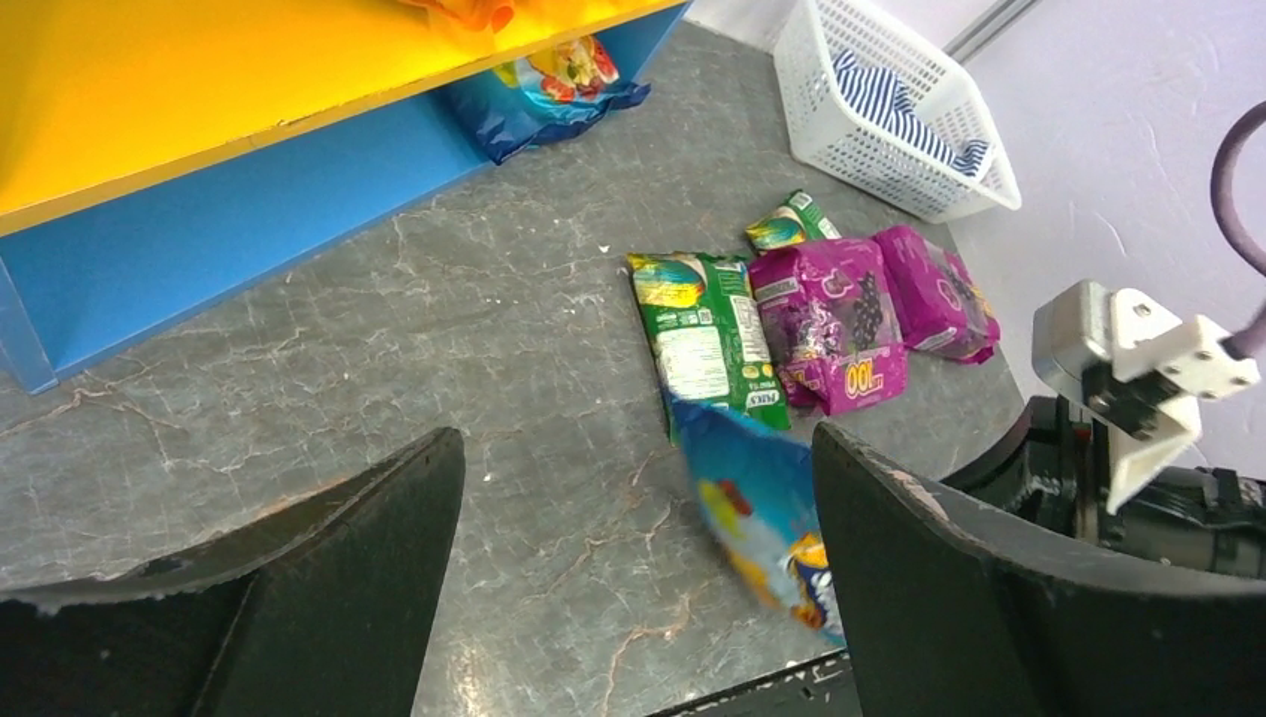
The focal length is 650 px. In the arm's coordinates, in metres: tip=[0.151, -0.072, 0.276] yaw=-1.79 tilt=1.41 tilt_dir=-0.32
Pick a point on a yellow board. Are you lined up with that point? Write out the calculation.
Yellow board: at (151, 85)
Spot straight below the gripper: (387, 599)
Gap right in the picture ≈ -0.151 m
Gap up in the picture ≈ 0.166 m
Picture right, in the arm's axes = (cos(yaw), sin(yaw)) = (cos(-1.79), sin(-1.79)) = (-0.217, -0.976)
Picture up, in the arm's axes = (-sin(yaw), cos(yaw)) = (0.976, -0.217)
Move = gap right × picture right + gap up × picture up = -0.151 × (-0.217, -0.976) + 0.166 × (0.976, -0.217) = (0.195, 0.111) m
Goal = tip + move = (0.151, -0.072) + (0.195, 0.111) = (0.346, 0.039) m
Distance to move = √(0.195² + 0.111²) = 0.224 m
Lined up (within 0.02 m)? 0.224 ≥ 0.02, so no
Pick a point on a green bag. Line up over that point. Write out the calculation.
Green bag: at (691, 287)
Spot straight below the gripper: (387, 599)
Gap right in the picture ≈ 0.193 m
Gap up in the picture ≈ 0.255 m
Picture right, in the arm's axes = (cos(yaw), sin(yaw)) = (cos(-1.79), sin(-1.79)) = (-0.217, -0.976)
Picture up, in the arm's axes = (-sin(yaw), cos(yaw)) = (0.976, -0.217)
Move = gap right × picture right + gap up × picture up = 0.193 × (-0.217, -0.976) + 0.255 × (0.976, -0.217) = (0.207, -0.244) m
Goal = tip + move = (0.151, -0.072) + (0.207, -0.244) = (0.358, -0.316) m
Distance to move = √(0.207² + (-0.244)²) = 0.320 m
Lined up before the move (within 0.02 m)? 0.320 ≥ 0.02, so no
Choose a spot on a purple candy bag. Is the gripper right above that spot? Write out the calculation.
Purple candy bag: at (820, 283)
Spot straight below the gripper: (387, 599)
Gap right in the picture ≈ 0.298 m
Gap up in the picture ≈ 0.270 m
Picture right, in the arm's axes = (cos(yaw), sin(yaw)) = (cos(-1.79), sin(-1.79)) = (-0.217, -0.976)
Picture up, in the arm's axes = (-sin(yaw), cos(yaw)) = (0.976, -0.217)
Move = gap right × picture right + gap up × picture up = 0.298 × (-0.217, -0.976) + 0.270 × (0.976, -0.217) = (0.199, -0.349) m
Goal = tip + move = (0.151, -0.072) + (0.199, -0.349) = (0.350, -0.421) m
Distance to move = √(0.199² + (-0.349)²) = 0.402 m
Lined up (within 0.02 m)? 0.402 ≥ 0.02, so no
